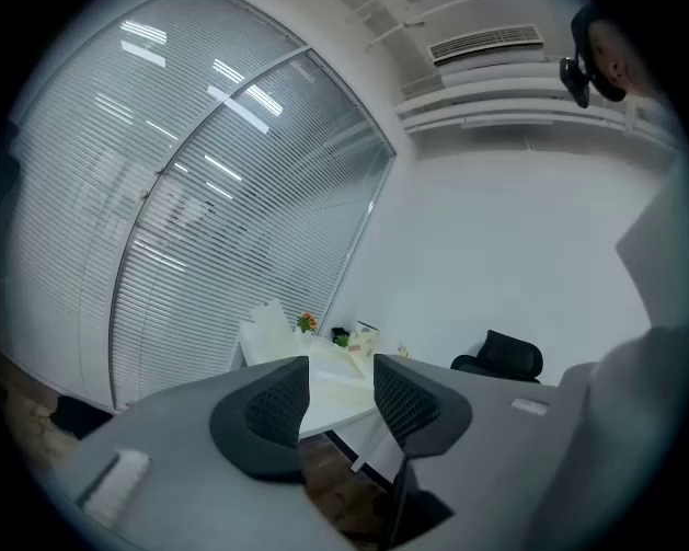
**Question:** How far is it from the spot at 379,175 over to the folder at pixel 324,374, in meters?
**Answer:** Roughly 1.367 m.

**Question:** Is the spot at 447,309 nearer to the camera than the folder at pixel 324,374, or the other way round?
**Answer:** The folder at pixel 324,374.

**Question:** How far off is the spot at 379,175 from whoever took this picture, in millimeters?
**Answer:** Roughly 1192 mm.

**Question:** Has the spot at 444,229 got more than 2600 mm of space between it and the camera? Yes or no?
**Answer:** No.

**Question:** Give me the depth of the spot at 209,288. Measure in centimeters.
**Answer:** Roughly 58.2 cm.

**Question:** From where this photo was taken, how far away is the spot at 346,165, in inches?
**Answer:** Roughly 37.4 in.

